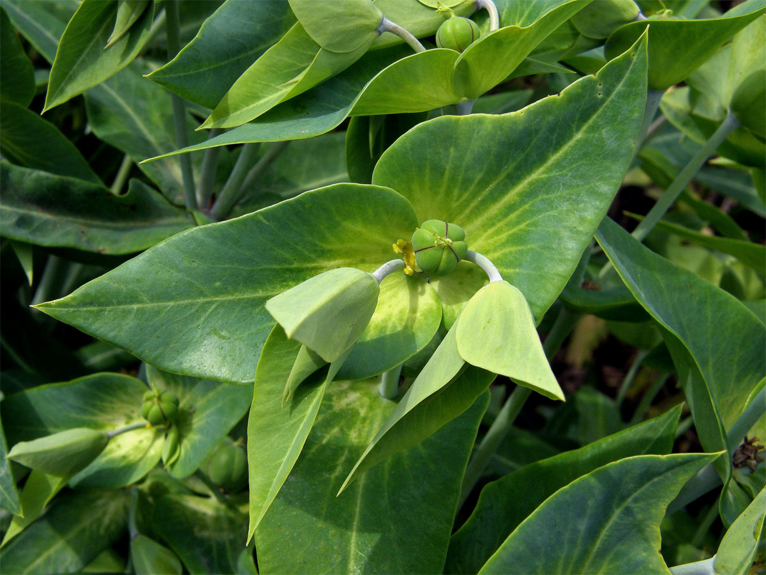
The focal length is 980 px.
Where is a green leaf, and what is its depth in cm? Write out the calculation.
Position in the image: (234, 279)
Edges: (87, 331), (409, 206)
Size in pixels = √((409 − 87)² + (331 − 206)²) = 345 px
Physical size ≈ 7.1 cm
Depth = focal length × physical size / size in pixels = 980 × 7.1 / 345 = 20.2 cm
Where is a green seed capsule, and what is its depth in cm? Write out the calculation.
Position in the image: (439, 246)
Edges: (425, 271), (451, 223)
Size in pixels = √((451 − 425)² + (271 − 223)²) = 55 px
Physical size ≈ 1.1 cm
Depth = focal length × physical size / size in pixels = 980 × 1.1 / 55 = 19.6 cm
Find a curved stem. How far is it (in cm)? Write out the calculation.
Position in the image: (401, 34)
Edges: (380, 22), (425, 50)
Size in pixels = √((425 − 380)² + (50 − 22)²) = 53 px
Physical size ≈ 1.2 cm
Depth = focal length × physical size / size in pixels = 980 × 1.2 / 53 = 22.2 cm
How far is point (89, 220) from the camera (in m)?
0.294
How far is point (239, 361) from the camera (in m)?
0.206
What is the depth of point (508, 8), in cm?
23.5
